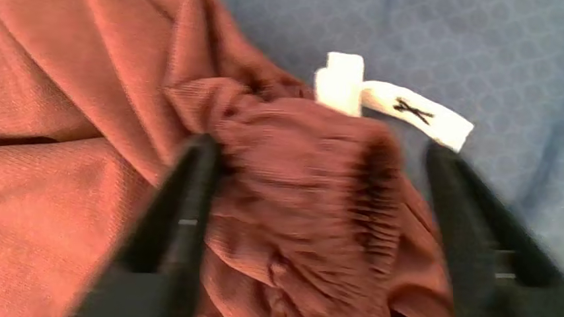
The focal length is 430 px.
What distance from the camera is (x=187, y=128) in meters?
0.137

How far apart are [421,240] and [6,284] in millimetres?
161

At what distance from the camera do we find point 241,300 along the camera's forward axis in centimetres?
14.1

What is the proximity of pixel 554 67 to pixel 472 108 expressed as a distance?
0.096 ft

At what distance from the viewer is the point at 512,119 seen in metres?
0.148

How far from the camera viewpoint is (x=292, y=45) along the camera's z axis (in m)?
0.171

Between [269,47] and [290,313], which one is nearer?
[290,313]

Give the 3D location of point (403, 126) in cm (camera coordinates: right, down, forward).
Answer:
(4.6, -1.2, 15.8)

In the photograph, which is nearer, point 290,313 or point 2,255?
point 290,313

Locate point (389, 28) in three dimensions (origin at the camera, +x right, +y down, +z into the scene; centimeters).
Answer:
(4.1, -4.9, 16.1)

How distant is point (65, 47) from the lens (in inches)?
5.62

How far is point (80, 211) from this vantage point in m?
0.159

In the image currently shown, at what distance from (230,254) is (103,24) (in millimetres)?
85

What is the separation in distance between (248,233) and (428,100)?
81 millimetres

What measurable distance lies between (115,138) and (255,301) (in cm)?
7.2

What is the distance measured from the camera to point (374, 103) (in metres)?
0.159

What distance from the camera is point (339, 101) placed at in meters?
0.131

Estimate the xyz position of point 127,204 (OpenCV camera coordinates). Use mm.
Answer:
(-55, 16, 152)

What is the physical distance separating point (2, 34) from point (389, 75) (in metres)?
0.140

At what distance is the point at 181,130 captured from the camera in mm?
138
